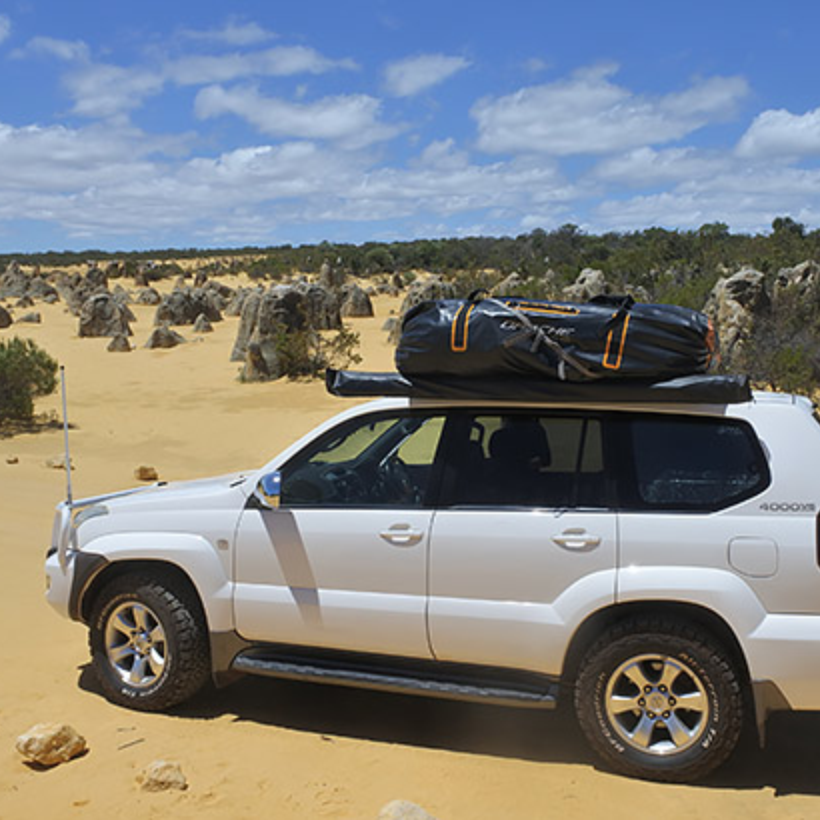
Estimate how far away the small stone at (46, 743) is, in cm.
458.6
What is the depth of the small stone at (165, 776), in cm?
435.4
